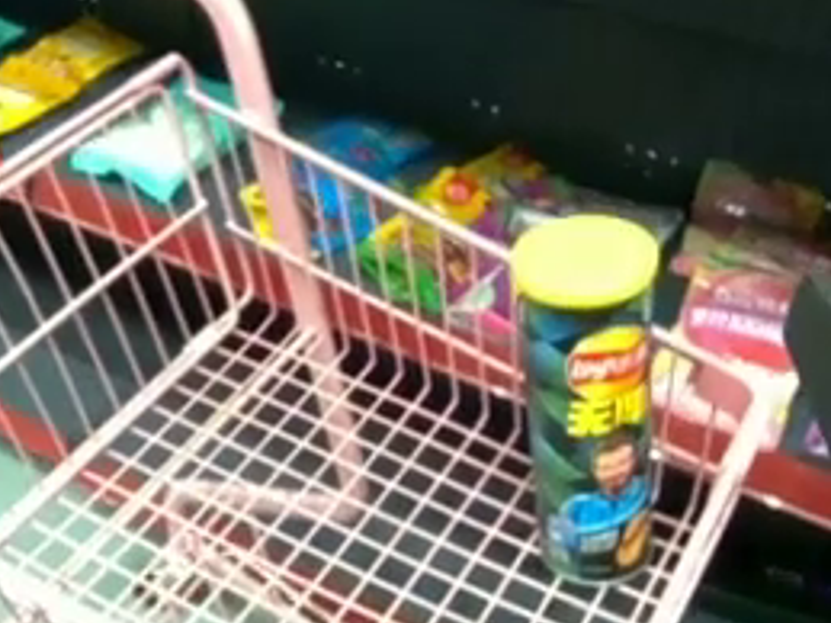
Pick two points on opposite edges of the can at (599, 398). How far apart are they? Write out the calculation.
True size ≈ 5.5 cm
Edges: (531, 398), (646, 398)
Apparent size = 646 - 531 = 115 px
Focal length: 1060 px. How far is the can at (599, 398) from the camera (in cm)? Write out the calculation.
Depth = focal length * true size / apparent size = 1060 * 5.5 / 115 = 50.7 cm
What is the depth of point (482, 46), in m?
1.032
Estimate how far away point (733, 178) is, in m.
0.980
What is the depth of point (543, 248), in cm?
50.5
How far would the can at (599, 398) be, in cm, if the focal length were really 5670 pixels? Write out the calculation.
Depth = focal length * true size / apparent size = 5670 * 5.5 / 115 = 271.2 cm
